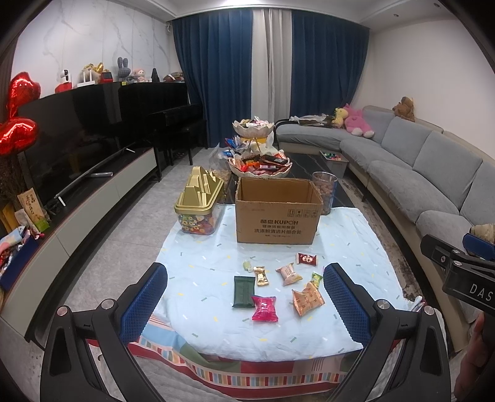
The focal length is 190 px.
Prompt: is the cardboard box at (x=275, y=211) over 0.5 m wide
Response: no

